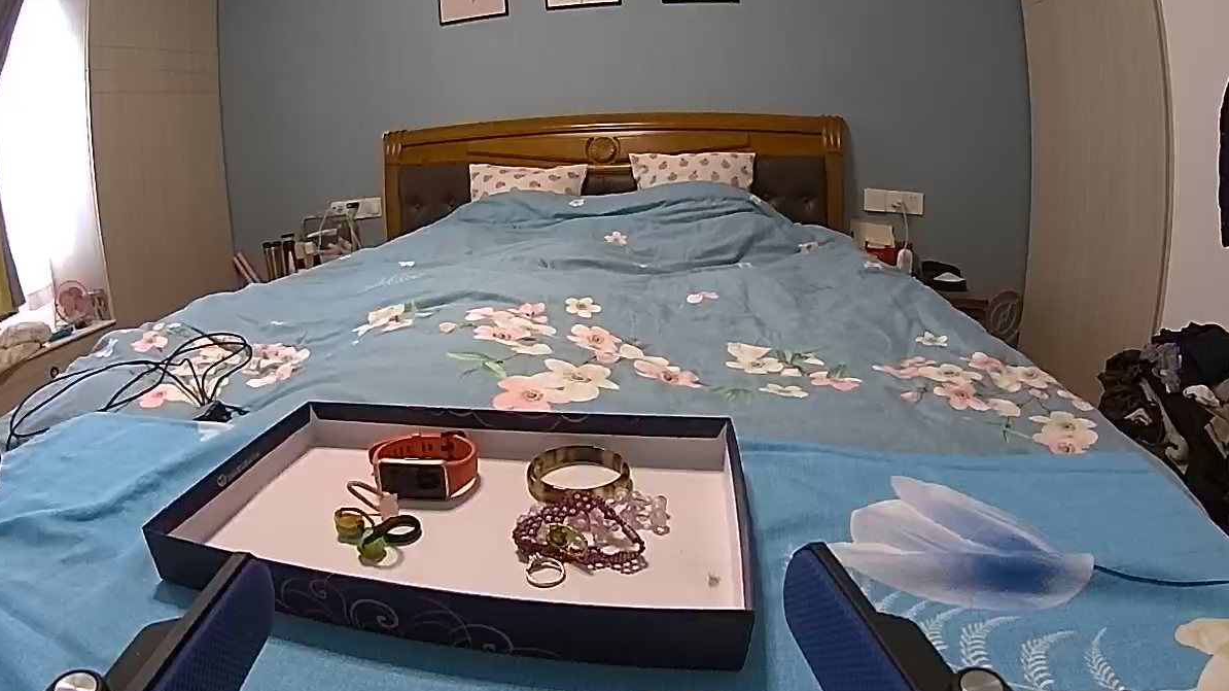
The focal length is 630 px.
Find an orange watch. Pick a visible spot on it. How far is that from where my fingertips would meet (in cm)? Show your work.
Where the fingertips would meet: at (530, 556), depth ≈ 12.9 cm
Orange watch: at (432, 465), depth ≈ 36.2 cm
Ahead = object depth − fingertip depth = 36.2 − 12.9 = 23.3 cm
Right of the fingertips ≈ -5.5 cm
Down from the fingertips ≈ 1.2 cm
Distance = √(ahead² + right² + down²) = √(23.3² + (-5.5)² + 1.2²) = 24.0 cm
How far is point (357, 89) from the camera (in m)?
2.47
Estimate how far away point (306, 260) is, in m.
2.55
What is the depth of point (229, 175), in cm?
277.7
